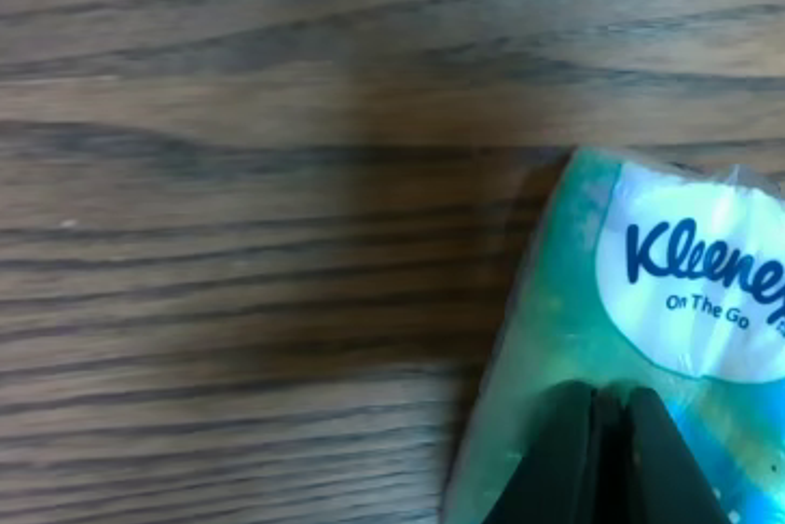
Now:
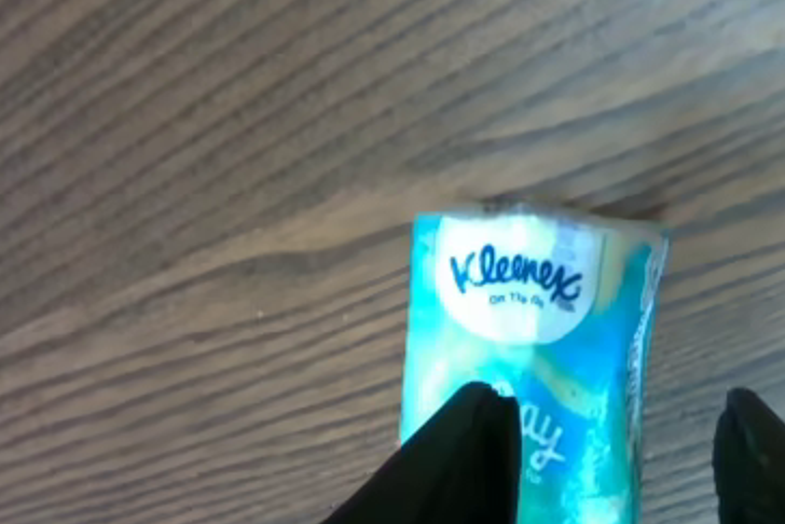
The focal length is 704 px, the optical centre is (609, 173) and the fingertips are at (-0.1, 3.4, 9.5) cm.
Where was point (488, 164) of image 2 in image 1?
[549, 97]
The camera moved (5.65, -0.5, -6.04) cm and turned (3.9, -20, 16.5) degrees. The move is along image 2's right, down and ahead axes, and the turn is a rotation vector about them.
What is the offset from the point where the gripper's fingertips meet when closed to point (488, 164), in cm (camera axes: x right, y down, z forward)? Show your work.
Same point in image 1: (549, 97)
Lens distortion: small
Without the rotation = (549, 97) rotated by (-3.9, 20, -16.5) degrees = (783, 128)
Shift in x = 783 − 488 = 295 px
Pixels from centre = 783 − 609 = 174 px
Depth = (focal length × move right − pixels from centre × move ahead) / shift = (704 × 5.65 − 174 × (-6.04)) / 295 = (3977.6 − (-1050.96)) / 295 = 5028.56 / 295 = 17.0 cm
Right of the camera = (x − centre x) × depth / focal length = (488 − 609) × 17.0 / 704 = -2.9 cm
Down from the camera = (y − centre y) × depth / focal length = (164 − 173) × 17.0 / 704 = -0.2 cm
Offset = (right, down, depth) − fingertips = (-2.9, -0.2, 17.0) − (-0.1, 3.4, 9.5) = (-2.8, -3.6, 7.5) cm
Would the fingertips close on that exact spot? no
